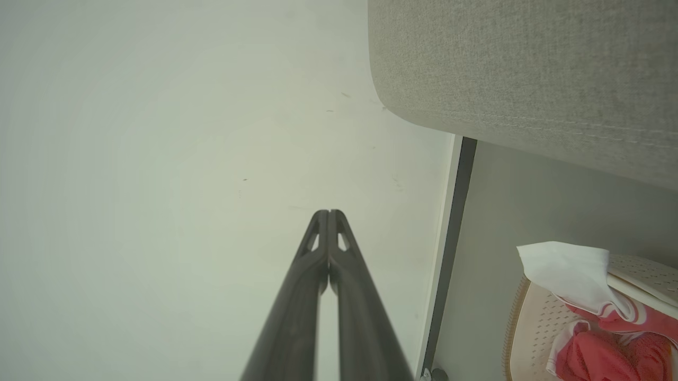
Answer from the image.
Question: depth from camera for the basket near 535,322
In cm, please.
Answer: 41.6 cm

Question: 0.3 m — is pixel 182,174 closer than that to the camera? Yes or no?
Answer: no

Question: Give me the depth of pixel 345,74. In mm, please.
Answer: 549 mm

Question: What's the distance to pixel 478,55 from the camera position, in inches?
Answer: 6.8 in

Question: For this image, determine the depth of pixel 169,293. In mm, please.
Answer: 732 mm

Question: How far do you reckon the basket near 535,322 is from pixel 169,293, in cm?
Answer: 88.3 cm

